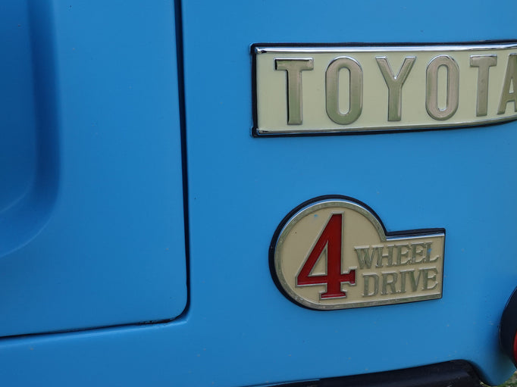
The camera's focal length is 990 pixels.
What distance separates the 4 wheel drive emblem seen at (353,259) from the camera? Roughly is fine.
Approximately 58 centimeters.
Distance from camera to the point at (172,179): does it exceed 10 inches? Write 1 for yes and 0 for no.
1
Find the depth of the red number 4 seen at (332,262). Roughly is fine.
Approximately 58 centimeters.
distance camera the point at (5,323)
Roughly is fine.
Approximately 54 centimeters.
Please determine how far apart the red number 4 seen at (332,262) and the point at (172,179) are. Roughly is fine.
Approximately 10 centimeters.
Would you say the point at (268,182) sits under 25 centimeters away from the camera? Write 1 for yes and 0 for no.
0
